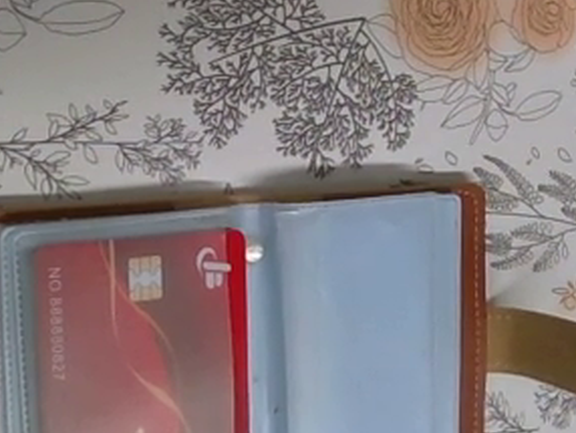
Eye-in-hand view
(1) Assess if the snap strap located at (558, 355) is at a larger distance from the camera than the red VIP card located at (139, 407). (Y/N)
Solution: Y.
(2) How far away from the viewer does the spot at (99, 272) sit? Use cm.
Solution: Roughly 18.7 cm.
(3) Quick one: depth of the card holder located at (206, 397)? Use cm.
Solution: Roughly 20.3 cm.
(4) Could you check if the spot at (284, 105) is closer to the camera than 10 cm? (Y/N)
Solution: N.
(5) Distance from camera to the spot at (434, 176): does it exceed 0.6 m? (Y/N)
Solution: N.
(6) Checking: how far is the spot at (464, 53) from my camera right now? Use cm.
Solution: Roughly 24.4 cm.
